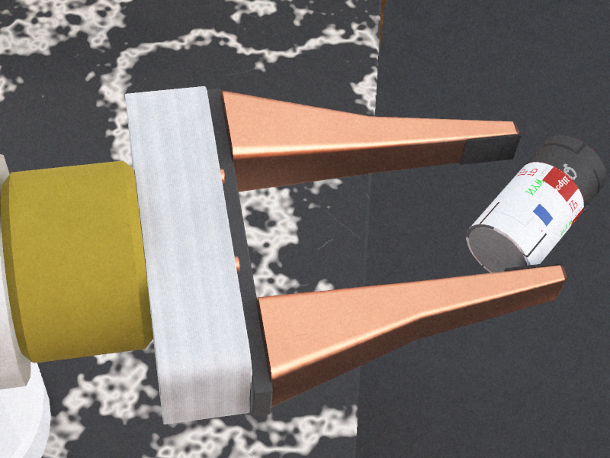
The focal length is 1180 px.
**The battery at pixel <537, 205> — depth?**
0.398 m.

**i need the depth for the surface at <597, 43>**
2.178 m.

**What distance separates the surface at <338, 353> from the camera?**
0.368 m.

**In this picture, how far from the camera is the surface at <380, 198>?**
1.965 m.

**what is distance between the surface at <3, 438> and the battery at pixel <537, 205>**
0.395 m.

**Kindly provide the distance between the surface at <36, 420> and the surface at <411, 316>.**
0.371 m.

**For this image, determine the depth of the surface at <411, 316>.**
0.376 m.

